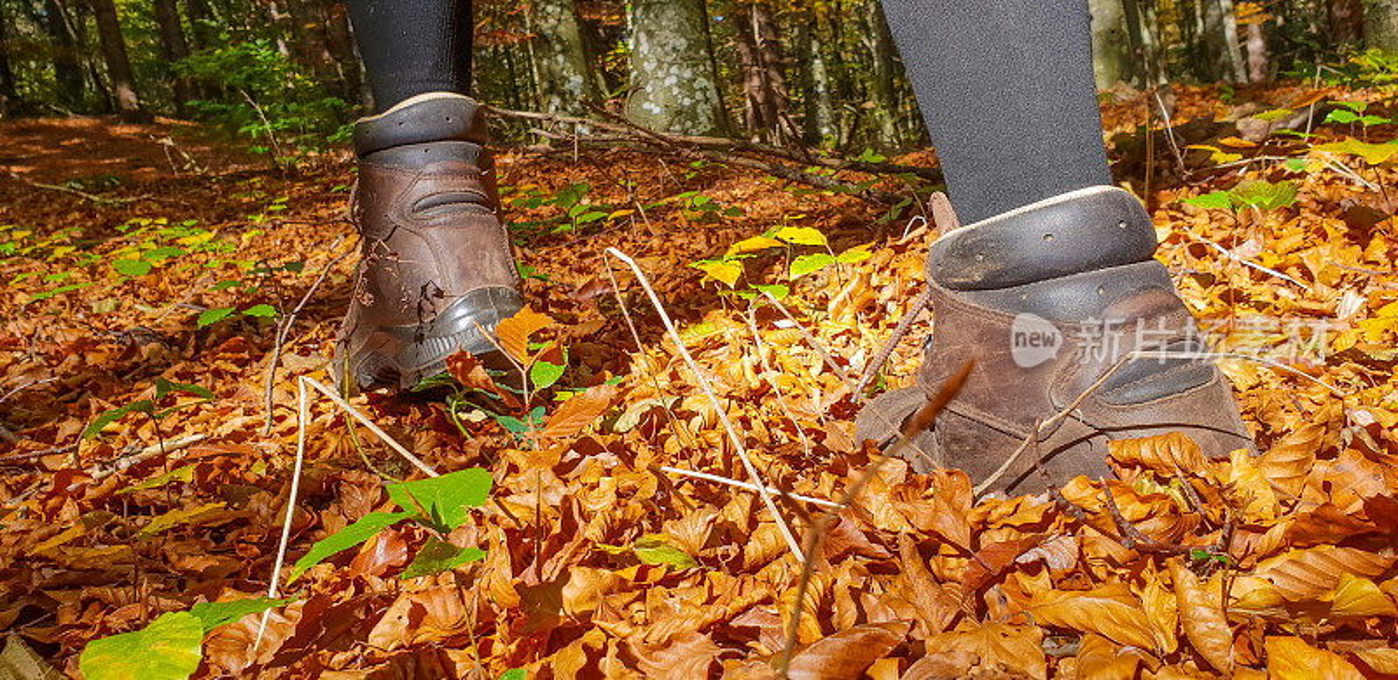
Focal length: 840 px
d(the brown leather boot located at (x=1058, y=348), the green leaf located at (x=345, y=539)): 35 cm
